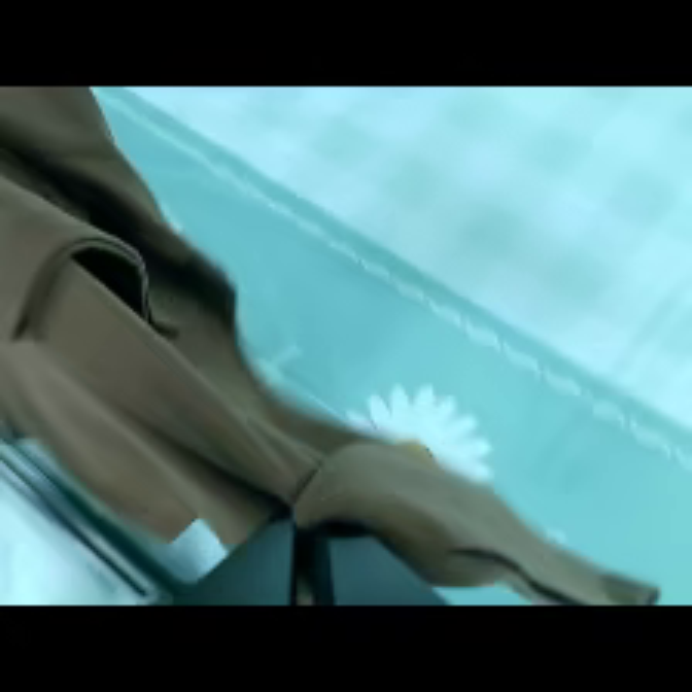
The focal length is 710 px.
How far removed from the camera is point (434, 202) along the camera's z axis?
576 millimetres

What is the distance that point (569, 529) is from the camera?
19.90 inches

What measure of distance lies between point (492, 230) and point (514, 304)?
2.60 inches

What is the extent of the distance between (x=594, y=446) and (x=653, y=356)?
0.256 feet

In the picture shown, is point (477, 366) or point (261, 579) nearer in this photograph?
point (261, 579)

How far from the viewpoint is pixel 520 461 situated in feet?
1.71

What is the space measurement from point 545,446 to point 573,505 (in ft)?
0.15

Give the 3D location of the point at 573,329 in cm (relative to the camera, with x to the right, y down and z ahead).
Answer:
(20.5, -4.2, 53.4)

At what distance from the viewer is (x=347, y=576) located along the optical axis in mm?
147

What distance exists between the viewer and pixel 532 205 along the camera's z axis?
0.57 meters

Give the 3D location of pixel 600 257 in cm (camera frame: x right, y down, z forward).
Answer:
(23.0, -9.7, 54.2)

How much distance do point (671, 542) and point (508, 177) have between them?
30.2 centimetres

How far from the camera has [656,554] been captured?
0.49 metres

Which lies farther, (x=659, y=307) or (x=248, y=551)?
(x=659, y=307)

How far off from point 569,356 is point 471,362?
0.236ft

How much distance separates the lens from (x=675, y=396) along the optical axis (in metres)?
0.51

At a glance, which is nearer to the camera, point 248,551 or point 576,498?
point 248,551

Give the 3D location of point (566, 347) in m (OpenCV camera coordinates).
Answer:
(0.200, -0.028, 0.533)

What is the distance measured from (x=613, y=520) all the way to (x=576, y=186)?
10.12 inches

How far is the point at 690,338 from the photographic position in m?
0.51

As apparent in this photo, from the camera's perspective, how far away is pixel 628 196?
55.1 cm
